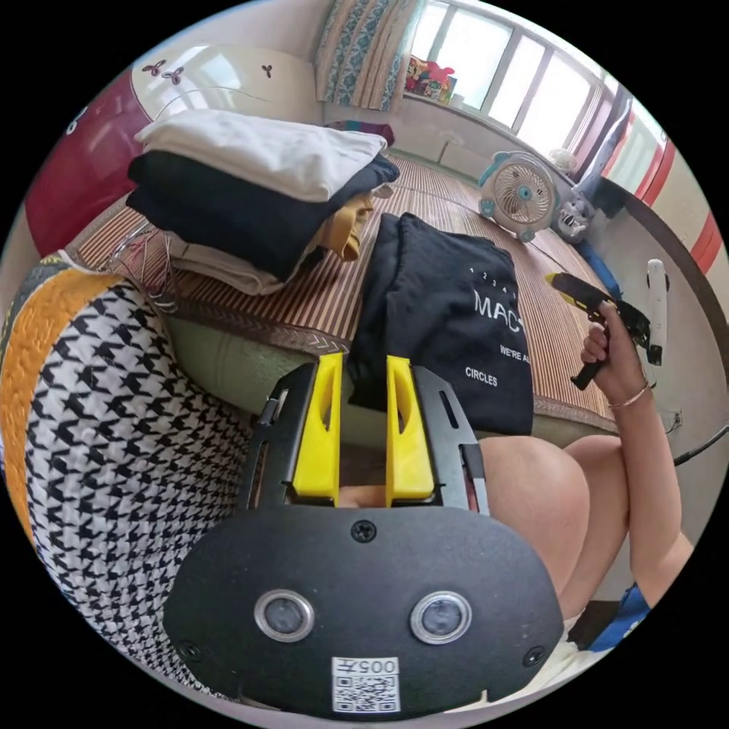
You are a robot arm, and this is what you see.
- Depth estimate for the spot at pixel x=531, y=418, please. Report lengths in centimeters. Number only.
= 27.0
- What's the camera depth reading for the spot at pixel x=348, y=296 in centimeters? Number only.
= 29.7
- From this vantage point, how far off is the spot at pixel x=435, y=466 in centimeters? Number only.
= 6.8
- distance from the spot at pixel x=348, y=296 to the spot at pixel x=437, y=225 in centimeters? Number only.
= 36.2
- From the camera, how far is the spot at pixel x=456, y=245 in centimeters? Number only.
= 36.3
